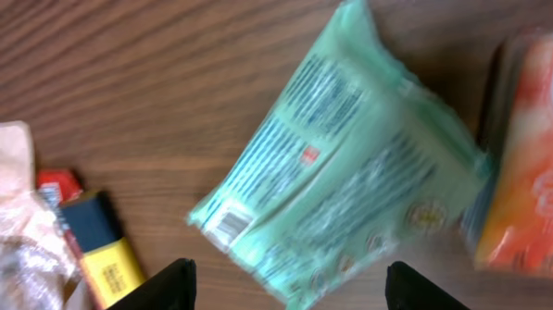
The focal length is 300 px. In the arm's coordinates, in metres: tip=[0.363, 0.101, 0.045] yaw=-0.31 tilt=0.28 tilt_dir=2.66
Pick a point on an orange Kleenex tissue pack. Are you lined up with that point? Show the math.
Orange Kleenex tissue pack: at (528, 223)
Spot straight below the gripper: (324, 199)
Gap right in the image ≈ 0.069 m
Gap up in the image ≈ 0.017 m (measured parallel to the ground, though from here the point appears below the landing spot)
Image right, in the arm's axes = (cos(yaw), sin(yaw)) = (cos(-0.31), sin(-0.31)) = (0.952, -0.305)
Image up, in the arm's axes = (-sin(yaw), cos(yaw)) = (0.305, 0.952)
Move = gap right × image right + gap up × image up = 0.069 × (0.952, -0.305) + 0.017 × (0.305, 0.952) = (0.071, -0.005) m
Goal = tip + move = (0.363, 0.101) + (0.071, -0.005) = (0.434, 0.096) m
Distance to move = √(0.071² + (-0.005)²) = 0.071 m
Lined up (within 0.02 m)? 0.071 ≥ 0.02, so no
